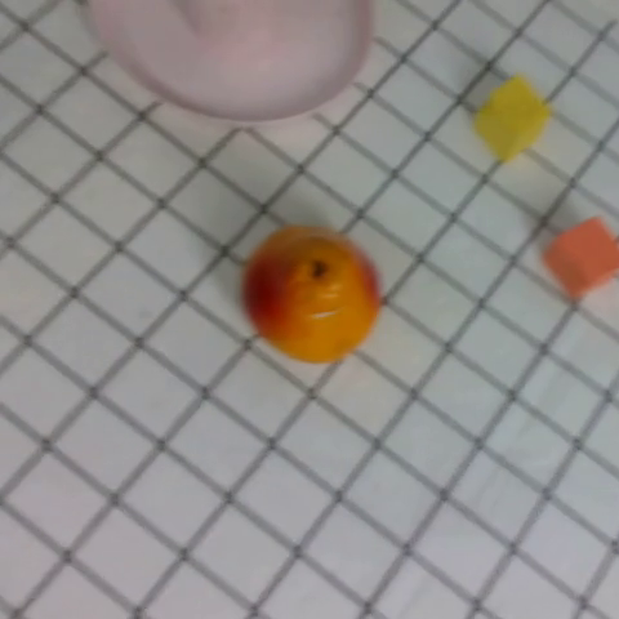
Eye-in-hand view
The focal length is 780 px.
Q: To put the cube near (586, 257) dead centre, is aiming the camera a bit more to the left the correct fix?
A: no
Q: Does the cube near (586, 257) come after or before the image centre in a left-to-right scan?
A: after
